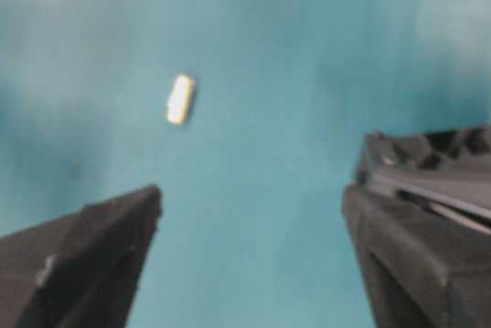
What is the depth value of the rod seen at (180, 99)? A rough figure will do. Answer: 32 centimetres
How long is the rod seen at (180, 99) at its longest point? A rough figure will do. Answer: 3 centimetres
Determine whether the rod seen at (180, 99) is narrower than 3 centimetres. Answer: yes
